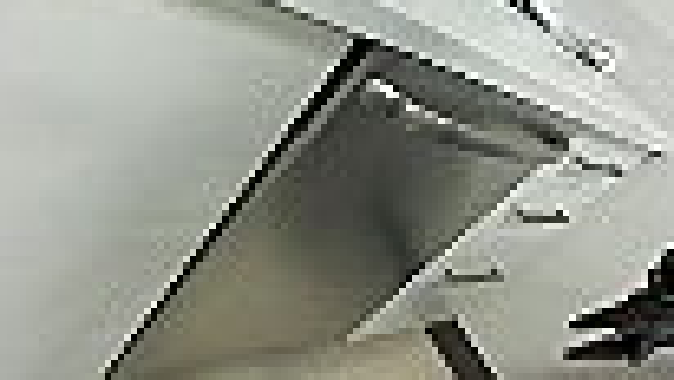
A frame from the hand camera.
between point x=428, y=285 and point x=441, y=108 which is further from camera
point x=428, y=285
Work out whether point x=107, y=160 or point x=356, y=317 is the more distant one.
point x=356, y=317
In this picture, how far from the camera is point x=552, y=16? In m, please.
about 1.33 m
